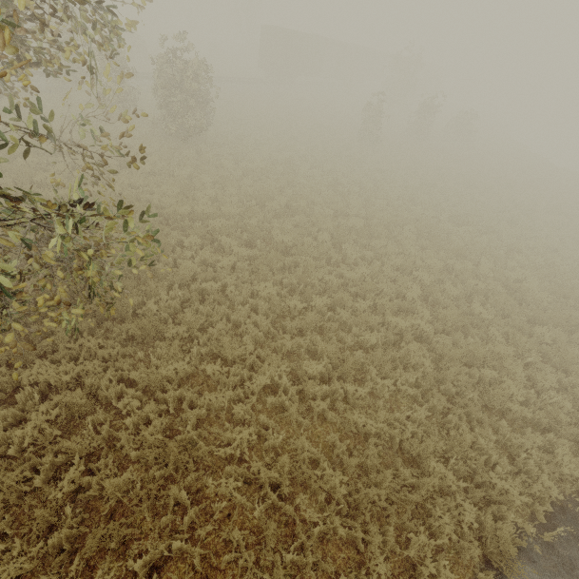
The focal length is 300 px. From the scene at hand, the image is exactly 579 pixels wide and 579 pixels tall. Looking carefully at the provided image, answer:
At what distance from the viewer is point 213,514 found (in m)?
4.91

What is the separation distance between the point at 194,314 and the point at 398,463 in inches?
213

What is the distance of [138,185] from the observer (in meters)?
12.1

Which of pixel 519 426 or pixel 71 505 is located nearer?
pixel 71 505

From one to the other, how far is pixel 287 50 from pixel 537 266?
32.8m

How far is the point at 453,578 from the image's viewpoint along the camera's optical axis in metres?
4.63

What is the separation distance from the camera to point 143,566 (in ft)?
13.9

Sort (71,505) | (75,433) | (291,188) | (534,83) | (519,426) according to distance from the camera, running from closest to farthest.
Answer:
(71,505)
(75,433)
(519,426)
(291,188)
(534,83)

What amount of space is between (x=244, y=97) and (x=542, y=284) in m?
27.4

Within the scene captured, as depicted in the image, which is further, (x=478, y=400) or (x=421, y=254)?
(x=421, y=254)

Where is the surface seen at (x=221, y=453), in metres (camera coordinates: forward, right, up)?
(5.31, -1.18, -2.83)

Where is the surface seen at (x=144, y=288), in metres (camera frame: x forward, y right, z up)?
(7.58, -3.59, 0.03)

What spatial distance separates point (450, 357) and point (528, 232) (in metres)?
11.6

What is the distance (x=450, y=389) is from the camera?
7.28m

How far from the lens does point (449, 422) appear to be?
22.1 ft

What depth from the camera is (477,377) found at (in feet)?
25.0

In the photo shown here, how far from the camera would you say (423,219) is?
13.9 meters

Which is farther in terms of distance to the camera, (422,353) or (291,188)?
(291,188)

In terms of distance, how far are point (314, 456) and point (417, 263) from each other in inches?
299

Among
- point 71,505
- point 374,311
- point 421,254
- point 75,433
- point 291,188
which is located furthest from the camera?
point 291,188

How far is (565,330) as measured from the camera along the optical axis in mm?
9876
